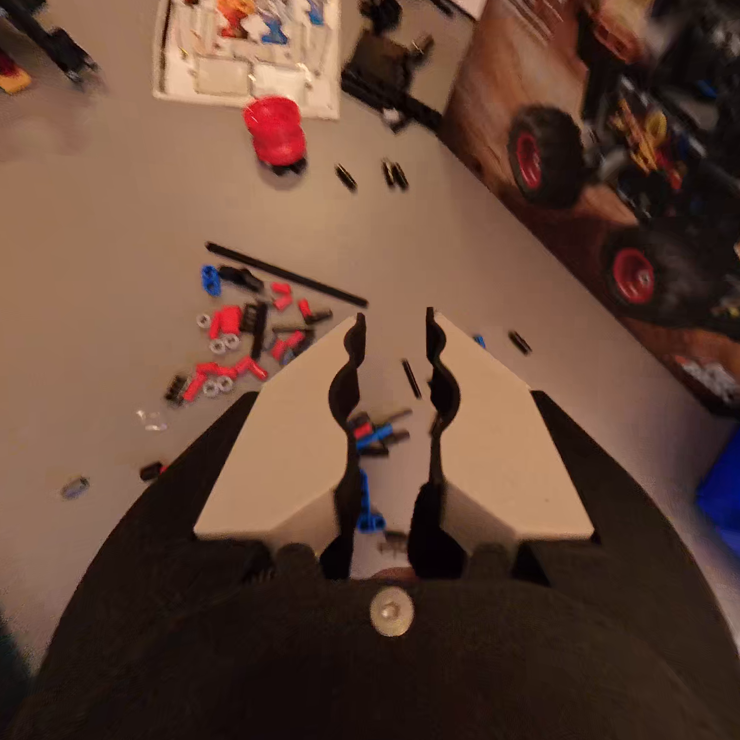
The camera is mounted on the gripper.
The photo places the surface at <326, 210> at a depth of 22.6 centimetres.
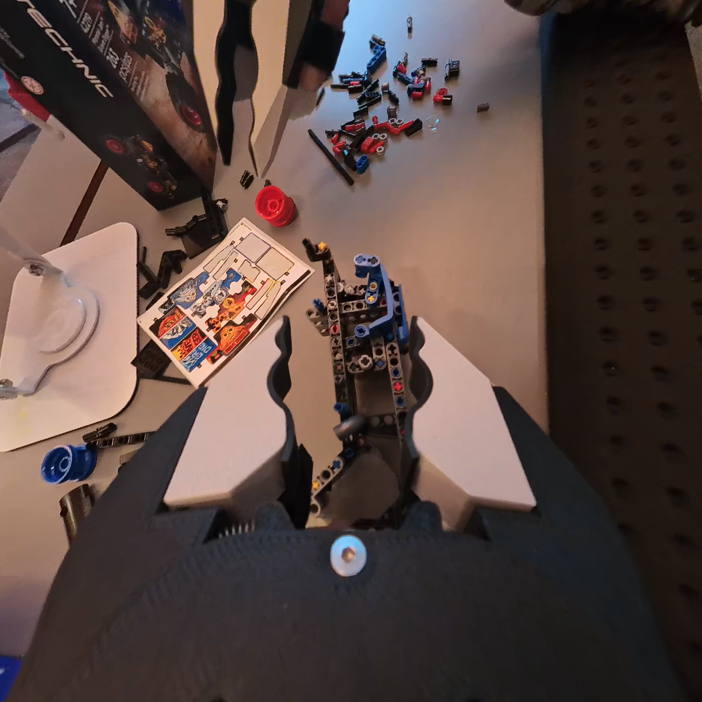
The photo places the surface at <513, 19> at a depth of 30.1 centimetres.
